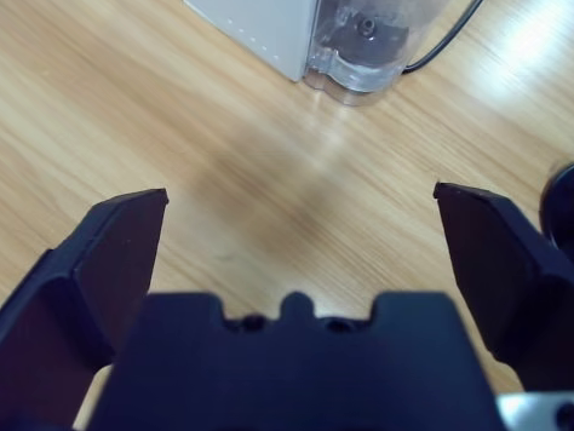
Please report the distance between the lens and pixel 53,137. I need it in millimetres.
Approximately 288 millimetres.
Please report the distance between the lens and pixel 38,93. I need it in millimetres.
Approximately 293 millimetres.
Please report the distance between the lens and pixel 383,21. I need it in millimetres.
Approximately 207 millimetres.
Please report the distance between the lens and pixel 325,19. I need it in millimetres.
Approximately 230 millimetres.
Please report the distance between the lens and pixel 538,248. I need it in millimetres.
Approximately 76 millimetres.
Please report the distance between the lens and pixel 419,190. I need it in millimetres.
Approximately 298 millimetres.
